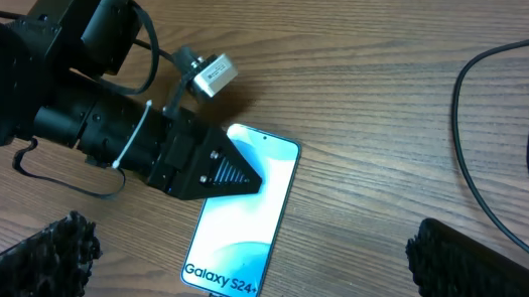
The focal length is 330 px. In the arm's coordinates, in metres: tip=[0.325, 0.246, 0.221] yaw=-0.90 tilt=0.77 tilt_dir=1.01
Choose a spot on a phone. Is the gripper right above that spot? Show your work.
Phone: pixel (238, 223)
Going straight down, the gripper lands at: (334, 218)
Offset right in the image ~ -0.092 m
Offset up in the image ~ -0.006 m
Image right, in the arm's axes = (cos(yaw), sin(yaw)) = (cos(-0.90), sin(-0.90)) = (0.622, -0.783)
Image up, in the arm's axes = (-sin(yaw), cos(yaw)) = (0.783, 0.622)
Move = offset right * image right + offset up * image up = -0.092 * (0.622, -0.783) + (-0.006) * (0.783, 0.622) = (-0.062, 0.068) m
Goal = tip + move = (0.325, 0.246) + (-0.062, 0.068) = (0.263, 0.314) m
Length of the move = sqrt((-0.062)**2 + 0.068**2) = 0.092 m
Lined up (within 0.02 m)? 0.092 >= 0.02, so no
